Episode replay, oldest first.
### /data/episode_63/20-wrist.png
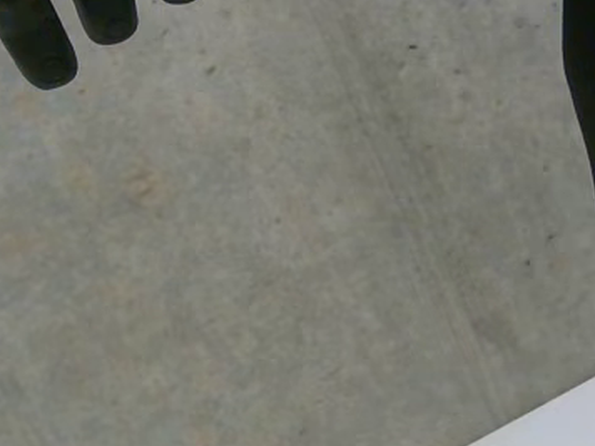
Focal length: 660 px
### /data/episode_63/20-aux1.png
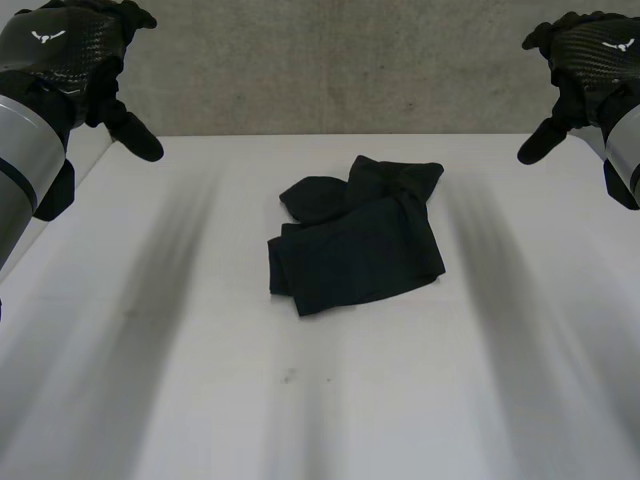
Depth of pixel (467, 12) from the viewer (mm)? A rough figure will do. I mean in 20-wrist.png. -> 720
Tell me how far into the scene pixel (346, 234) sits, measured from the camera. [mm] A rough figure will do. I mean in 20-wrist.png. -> 706
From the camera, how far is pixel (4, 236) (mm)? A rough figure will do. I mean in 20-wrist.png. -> 661
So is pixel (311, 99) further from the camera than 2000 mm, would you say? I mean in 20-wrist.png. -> No
